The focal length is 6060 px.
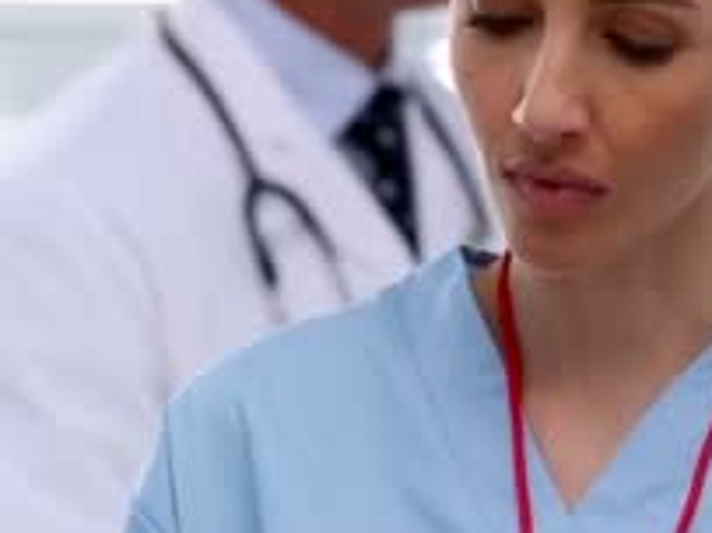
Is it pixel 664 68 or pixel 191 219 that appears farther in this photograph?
pixel 191 219

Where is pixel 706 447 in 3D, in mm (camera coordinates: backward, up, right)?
(-2656, -79, 153)

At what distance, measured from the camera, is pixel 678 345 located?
8.88 ft

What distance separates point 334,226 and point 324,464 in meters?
1.47

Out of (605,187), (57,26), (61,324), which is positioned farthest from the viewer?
(57,26)

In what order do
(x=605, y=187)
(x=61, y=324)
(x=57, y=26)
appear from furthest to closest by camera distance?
(x=57, y=26)
(x=61, y=324)
(x=605, y=187)

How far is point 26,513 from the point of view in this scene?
3889 millimetres

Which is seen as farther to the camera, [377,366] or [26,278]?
[26,278]

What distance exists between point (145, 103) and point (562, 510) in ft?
5.07

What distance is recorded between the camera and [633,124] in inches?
99.7

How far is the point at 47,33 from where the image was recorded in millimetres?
6086

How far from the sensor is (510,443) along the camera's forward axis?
2690 mm

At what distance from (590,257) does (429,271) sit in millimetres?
241

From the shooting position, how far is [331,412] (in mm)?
2727

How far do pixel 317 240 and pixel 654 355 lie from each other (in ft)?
4.81

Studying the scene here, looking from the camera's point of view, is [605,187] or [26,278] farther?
[26,278]

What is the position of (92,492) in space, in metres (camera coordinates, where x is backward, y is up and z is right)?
(-3.91, -0.15, -0.17)

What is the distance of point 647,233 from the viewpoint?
2.60 metres

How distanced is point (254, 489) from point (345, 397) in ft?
0.21

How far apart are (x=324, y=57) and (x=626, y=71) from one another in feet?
5.81

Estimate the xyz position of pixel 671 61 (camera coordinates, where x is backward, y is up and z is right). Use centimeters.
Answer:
(-255, 9, 13)

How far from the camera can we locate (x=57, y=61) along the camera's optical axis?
20.0 feet

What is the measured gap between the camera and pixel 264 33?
14.1 feet
